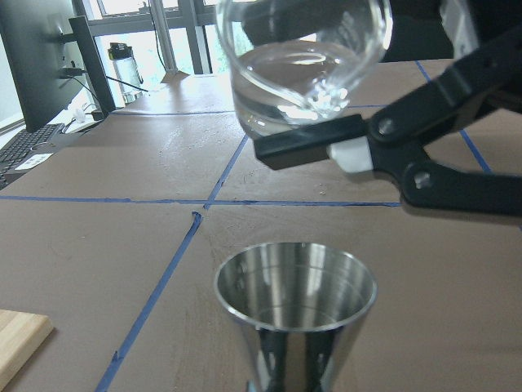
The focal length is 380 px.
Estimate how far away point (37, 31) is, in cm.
83.9
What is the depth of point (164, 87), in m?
1.173
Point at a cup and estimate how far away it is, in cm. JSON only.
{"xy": [299, 55], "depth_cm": 13.7}
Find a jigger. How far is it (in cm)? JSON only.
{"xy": [298, 300], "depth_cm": 20.7}
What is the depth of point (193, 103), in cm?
100.5
